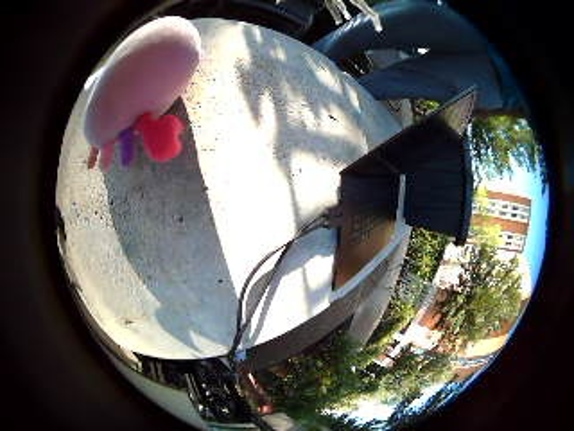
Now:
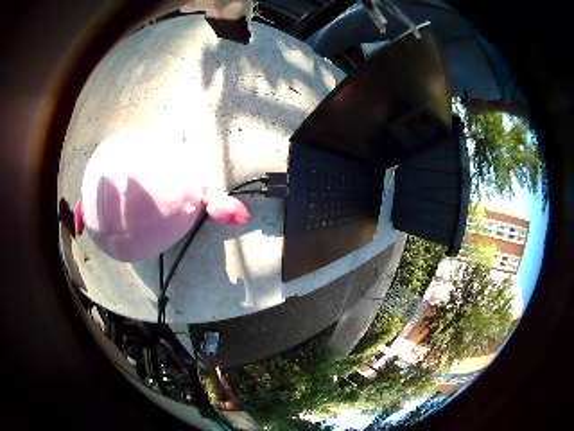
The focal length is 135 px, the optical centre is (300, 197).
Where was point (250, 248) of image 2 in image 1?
[311, 271]
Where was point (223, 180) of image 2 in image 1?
[293, 222]
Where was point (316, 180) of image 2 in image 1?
[358, 203]
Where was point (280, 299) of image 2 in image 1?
[327, 304]
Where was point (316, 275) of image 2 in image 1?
[354, 279]
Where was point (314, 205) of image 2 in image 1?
[357, 225]
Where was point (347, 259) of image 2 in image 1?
[373, 260]
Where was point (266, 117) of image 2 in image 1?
[317, 152]
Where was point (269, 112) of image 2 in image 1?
[319, 145]
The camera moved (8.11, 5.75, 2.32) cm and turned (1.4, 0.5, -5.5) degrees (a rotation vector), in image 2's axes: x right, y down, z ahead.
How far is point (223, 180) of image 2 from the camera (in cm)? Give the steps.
In image 1: (293, 222)
Lens distortion: too large to triangulate
Depth ~ 15.5 cm
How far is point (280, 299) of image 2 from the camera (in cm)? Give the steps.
In image 1: (327, 304)
Lens distortion: too large to triangulate
Depth ~ 24.4 cm
